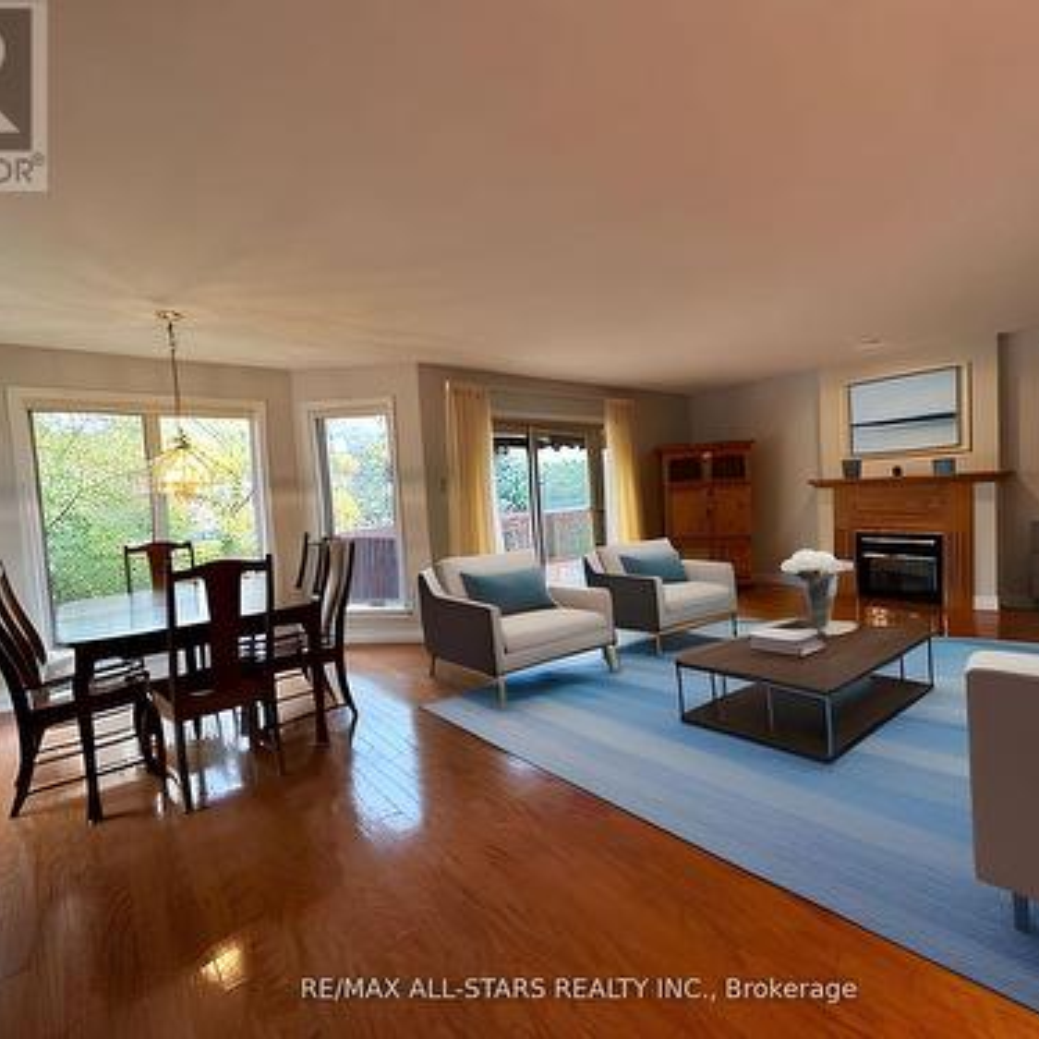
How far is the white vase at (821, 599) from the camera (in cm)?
330.3
